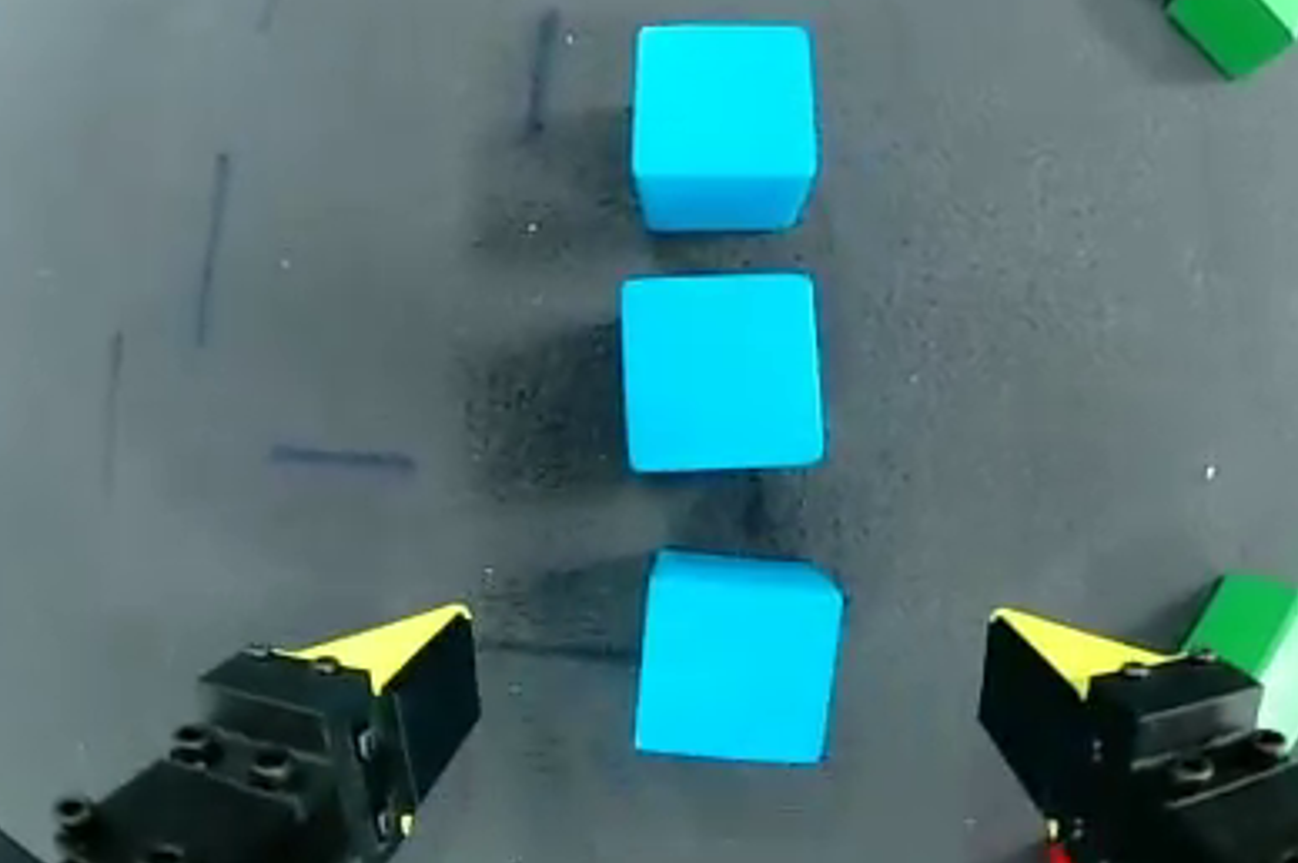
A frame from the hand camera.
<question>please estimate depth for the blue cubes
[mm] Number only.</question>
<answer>107</answer>
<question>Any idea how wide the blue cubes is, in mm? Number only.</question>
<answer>30</answer>
